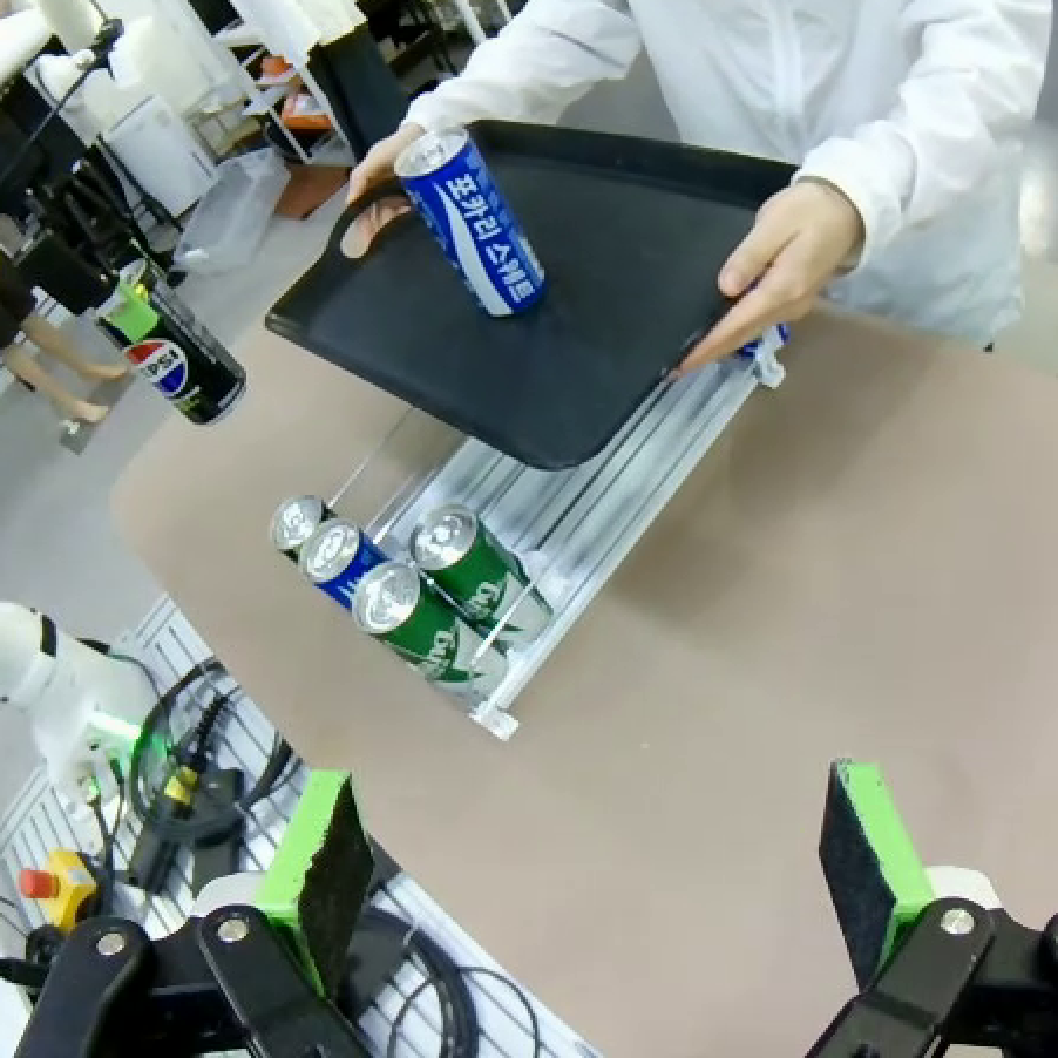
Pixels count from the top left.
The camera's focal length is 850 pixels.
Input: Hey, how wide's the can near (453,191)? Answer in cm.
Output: 5.2
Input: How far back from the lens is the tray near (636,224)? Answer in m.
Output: 0.615
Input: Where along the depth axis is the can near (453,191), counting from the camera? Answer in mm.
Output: 517
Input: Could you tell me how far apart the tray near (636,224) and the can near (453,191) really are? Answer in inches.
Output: 6.1
